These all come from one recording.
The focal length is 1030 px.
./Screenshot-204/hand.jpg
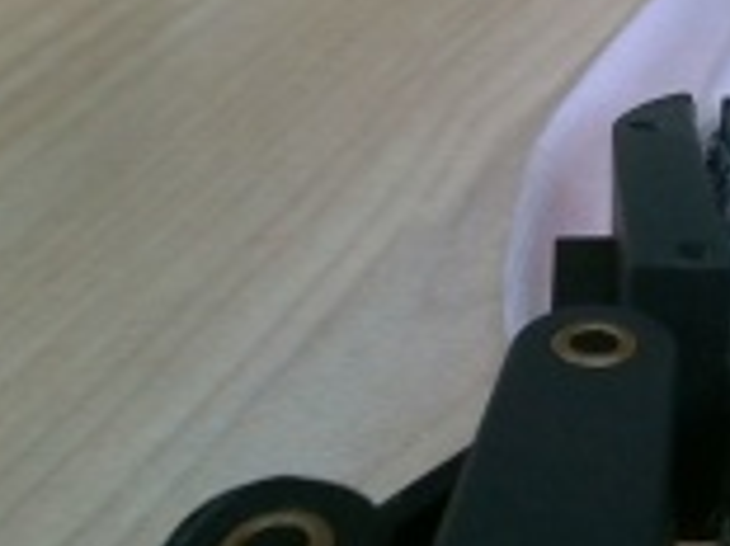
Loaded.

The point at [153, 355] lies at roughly 126 mm from the camera.
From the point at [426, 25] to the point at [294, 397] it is 53 mm.
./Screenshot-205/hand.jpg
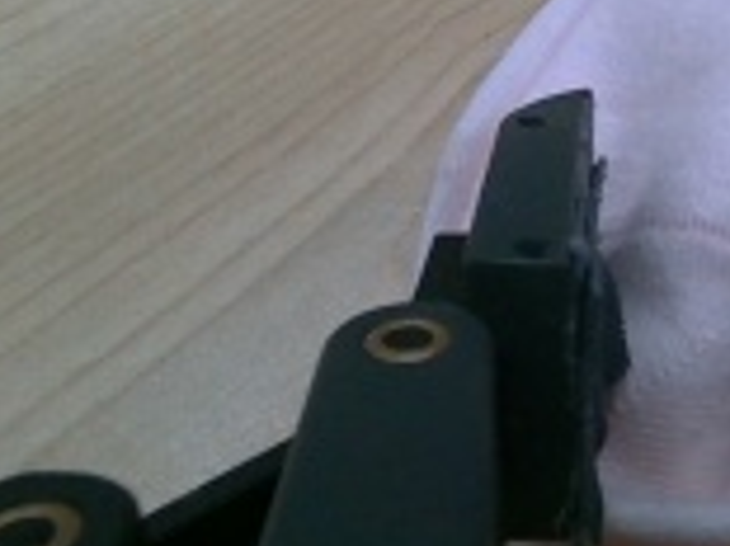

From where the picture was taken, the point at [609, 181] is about 92 mm away.
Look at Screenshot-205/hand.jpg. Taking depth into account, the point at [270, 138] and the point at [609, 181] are 44 mm apart.
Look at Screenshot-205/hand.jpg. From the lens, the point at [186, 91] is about 124 mm away.
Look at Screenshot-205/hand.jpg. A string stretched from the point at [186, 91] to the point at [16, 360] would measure 34 mm.
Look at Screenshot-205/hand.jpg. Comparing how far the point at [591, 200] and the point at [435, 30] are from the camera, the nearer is the point at [591, 200].
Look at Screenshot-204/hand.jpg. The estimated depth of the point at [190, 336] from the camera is 126 mm.
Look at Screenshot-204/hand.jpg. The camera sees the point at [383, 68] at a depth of 137 mm.
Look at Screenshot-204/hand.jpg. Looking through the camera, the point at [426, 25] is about 139 mm away.
